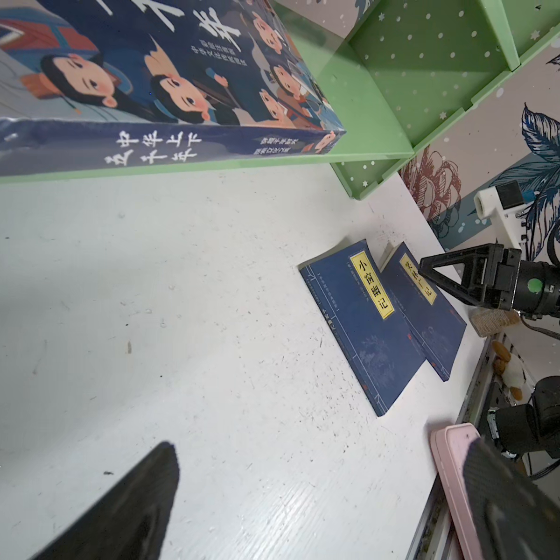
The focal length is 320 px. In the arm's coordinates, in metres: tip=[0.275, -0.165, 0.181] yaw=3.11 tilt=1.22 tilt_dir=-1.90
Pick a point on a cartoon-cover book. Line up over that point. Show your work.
Cartoon-cover book: at (27, 86)
Where the gripper would land: (145, 497)
Offset right in the image ≈ -0.110 m
Offset up in the image ≈ 0.093 m
Image right, in the arm's axes = (cos(yaw), sin(yaw)) = (cos(3.11), sin(3.11)) = (-1.000, 0.032)
Image up, in the arm's axes = (-sin(yaw), cos(yaw)) = (-0.032, -1.000)
Move = offset right × image right + offset up × image up = -0.110 × (-1.000, 0.032) + 0.093 × (-0.032, -1.000) = (0.107, -0.097) m
New position = tip + move = (0.275, -0.165) + (0.107, -0.097) = (0.382, -0.262) m
Length of the move = √(0.107² + (-0.097)²) = 0.144 m
Lined up to begin with (within 0.02 m)? 0.144 ≥ 0.02, so no
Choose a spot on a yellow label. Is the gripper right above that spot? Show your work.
Yellow label: at (360, 259)
Where the gripper would land: (145, 497)
Offset right in the image ≈ 0.200 m
Offset up in the image ≈ 0.269 m
Image right, in the arm's axes = (cos(yaw), sin(yaw)) = (cos(3.11), sin(3.11)) = (-1.000, 0.032)
Image up, in the arm's axes = (-sin(yaw), cos(yaw)) = (-0.032, -1.000)
Move = offset right × image right + offset up × image up = 0.200 × (-1.000, 0.032) + 0.269 × (-0.032, -1.000) = (-0.209, -0.263) m
New position = tip + move = (0.275, -0.165) + (-0.209, -0.263) = (0.066, -0.428) m
Length of the move = √((-0.209)² + (-0.263)²) = 0.336 m
Lined up (within 0.02 m)? 0.336 ≥ 0.02, so no
